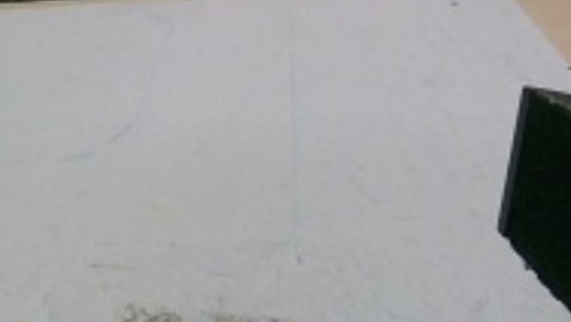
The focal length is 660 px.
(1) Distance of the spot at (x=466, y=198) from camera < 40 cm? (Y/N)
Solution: Y
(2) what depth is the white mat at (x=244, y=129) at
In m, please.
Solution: 0.286 m
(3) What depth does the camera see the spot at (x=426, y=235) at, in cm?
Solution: 22.7 cm
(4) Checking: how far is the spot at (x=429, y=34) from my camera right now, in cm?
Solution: 36.3 cm
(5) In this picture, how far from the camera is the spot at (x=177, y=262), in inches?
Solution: 8.5 in
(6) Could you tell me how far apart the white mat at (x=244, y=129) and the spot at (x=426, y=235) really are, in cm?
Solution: 9.3 cm
